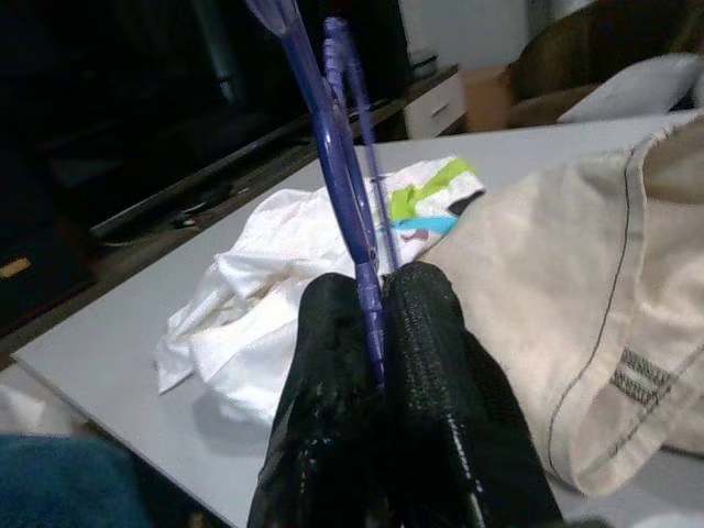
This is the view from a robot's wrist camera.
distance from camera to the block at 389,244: Not in frame.
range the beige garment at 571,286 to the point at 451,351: 0.188 m.
